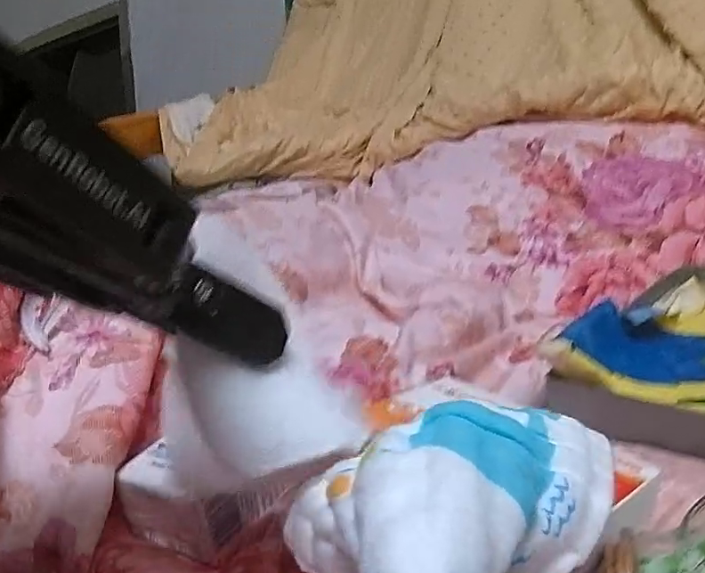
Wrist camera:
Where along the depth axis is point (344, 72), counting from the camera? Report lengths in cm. Approx. 99.8 cm
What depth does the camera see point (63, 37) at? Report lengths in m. Approx. 1.639 m
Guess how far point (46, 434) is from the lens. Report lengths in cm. Approx. 28.8 cm
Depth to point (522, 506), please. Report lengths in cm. Approx. 13.1 cm
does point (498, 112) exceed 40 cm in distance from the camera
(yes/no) Yes
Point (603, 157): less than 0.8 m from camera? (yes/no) Yes
